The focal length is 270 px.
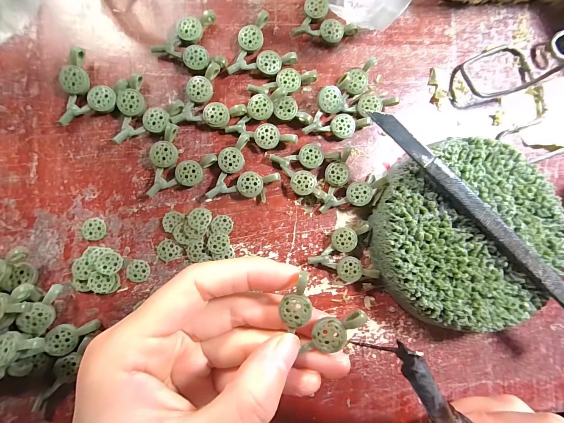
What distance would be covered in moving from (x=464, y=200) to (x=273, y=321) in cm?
10.8

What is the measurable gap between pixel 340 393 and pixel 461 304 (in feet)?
0.265

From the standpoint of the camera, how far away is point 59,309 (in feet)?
0.440

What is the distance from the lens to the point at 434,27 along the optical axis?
16.9cm

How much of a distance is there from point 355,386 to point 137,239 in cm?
14.6

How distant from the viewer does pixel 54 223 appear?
137 millimetres

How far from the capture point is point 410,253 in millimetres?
137

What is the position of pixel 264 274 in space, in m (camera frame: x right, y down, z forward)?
(-0.007, 0.026, 0.109)

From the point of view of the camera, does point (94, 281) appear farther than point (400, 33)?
No

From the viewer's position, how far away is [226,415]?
3.42 inches

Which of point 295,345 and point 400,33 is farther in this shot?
point 400,33

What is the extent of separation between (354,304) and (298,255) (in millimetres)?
43

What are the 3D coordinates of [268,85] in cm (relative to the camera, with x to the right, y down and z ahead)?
(-0.8, -7.2, 15.1)

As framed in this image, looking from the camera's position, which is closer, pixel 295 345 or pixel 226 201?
pixel 295 345

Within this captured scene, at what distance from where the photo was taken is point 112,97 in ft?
0.457

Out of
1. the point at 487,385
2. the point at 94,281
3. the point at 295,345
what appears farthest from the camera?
the point at 487,385

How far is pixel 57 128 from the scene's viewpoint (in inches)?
5.49

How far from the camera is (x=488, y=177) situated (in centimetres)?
14.1

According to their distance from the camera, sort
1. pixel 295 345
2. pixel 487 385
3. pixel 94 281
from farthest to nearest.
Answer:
pixel 487 385
pixel 94 281
pixel 295 345

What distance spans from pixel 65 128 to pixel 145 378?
13.1 centimetres

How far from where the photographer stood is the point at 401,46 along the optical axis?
0.166m

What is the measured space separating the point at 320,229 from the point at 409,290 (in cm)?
5.5

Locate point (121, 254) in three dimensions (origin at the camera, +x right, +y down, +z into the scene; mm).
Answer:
(-85, 23, 140)
